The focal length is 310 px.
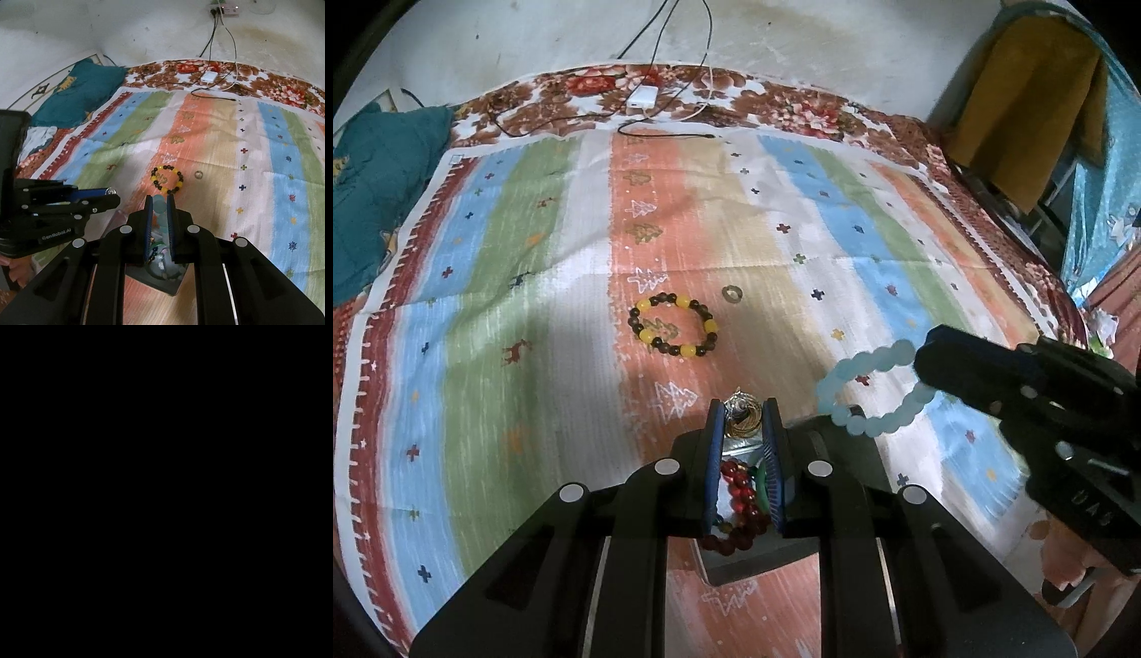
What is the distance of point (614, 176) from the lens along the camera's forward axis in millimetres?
397

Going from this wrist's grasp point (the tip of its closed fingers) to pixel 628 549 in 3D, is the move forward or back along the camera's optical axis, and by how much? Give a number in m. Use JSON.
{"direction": "back", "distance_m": 0.082}

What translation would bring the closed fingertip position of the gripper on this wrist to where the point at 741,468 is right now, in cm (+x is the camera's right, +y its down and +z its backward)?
(-0.1, 7.1, -10.0)

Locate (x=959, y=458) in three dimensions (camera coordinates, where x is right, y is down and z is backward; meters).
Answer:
(0.255, 0.145, -0.279)

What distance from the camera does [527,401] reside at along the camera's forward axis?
0.212 metres

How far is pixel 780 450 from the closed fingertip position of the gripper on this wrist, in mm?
46

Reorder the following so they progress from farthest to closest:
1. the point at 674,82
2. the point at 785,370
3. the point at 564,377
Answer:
1. the point at 674,82
2. the point at 785,370
3. the point at 564,377

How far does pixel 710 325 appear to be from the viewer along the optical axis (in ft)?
0.979

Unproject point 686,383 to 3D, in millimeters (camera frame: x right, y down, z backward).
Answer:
(-48, 42, -264)

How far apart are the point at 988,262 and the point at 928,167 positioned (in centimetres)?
46.9

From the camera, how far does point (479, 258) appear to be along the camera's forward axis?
0.885ft

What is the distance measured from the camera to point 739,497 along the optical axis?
0.219 m

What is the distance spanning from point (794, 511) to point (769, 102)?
929 mm

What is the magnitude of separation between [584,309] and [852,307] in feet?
0.995

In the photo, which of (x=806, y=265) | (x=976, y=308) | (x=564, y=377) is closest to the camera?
(x=564, y=377)

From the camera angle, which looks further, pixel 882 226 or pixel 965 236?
pixel 965 236

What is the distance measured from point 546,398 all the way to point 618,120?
60.4cm

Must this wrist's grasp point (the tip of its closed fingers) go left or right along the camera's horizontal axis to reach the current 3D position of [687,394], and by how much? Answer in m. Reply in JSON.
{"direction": "left", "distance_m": 0.046}

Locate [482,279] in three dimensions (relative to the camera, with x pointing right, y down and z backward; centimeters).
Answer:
(-29.7, -6.3, -25.7)

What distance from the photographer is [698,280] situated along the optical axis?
33.0 centimetres

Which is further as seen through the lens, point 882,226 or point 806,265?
point 882,226

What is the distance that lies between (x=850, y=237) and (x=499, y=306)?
0.474 m

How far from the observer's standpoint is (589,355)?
0.831 ft

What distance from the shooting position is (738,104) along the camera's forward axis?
65.4cm

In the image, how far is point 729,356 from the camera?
0.290 metres

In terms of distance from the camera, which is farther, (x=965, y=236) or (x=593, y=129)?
(x=965, y=236)

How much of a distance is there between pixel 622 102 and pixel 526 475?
0.768m
